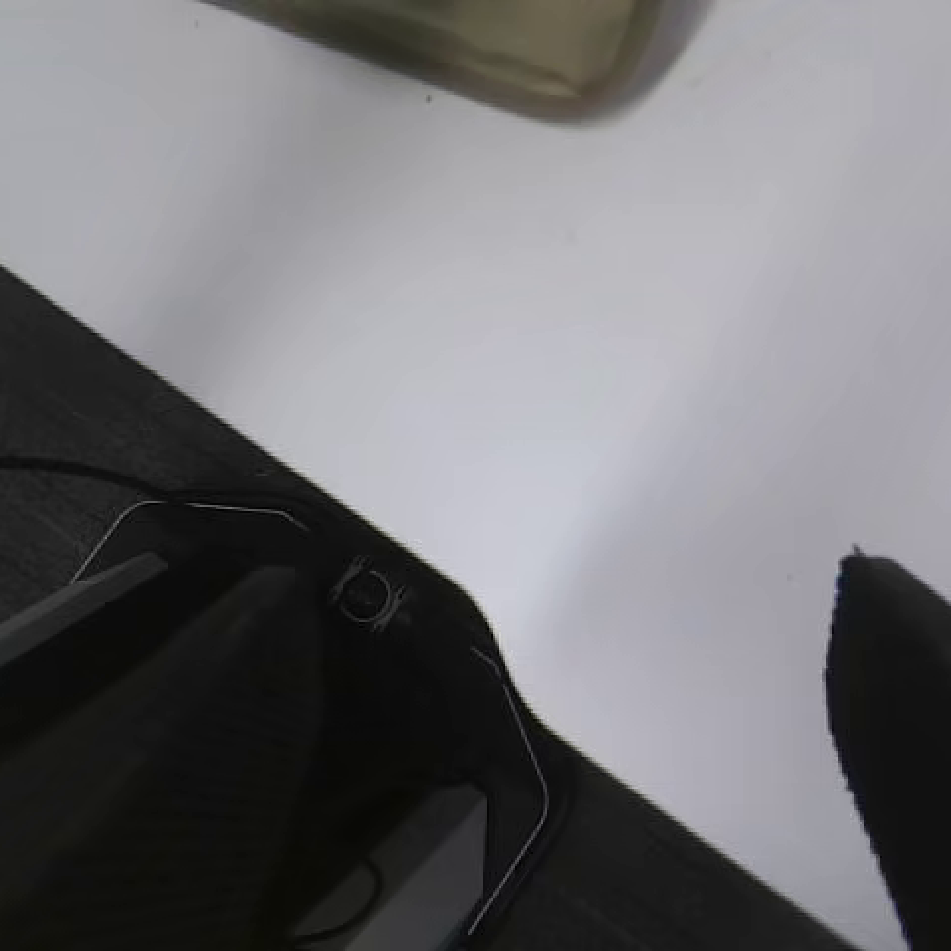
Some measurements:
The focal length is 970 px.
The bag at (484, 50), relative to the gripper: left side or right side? Pretty sure it's left.
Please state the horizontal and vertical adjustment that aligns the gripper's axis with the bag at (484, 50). Move 3.0 centimetres left and 5.3 centimetres up.
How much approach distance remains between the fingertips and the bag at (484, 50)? Close to 31.6 centimetres.
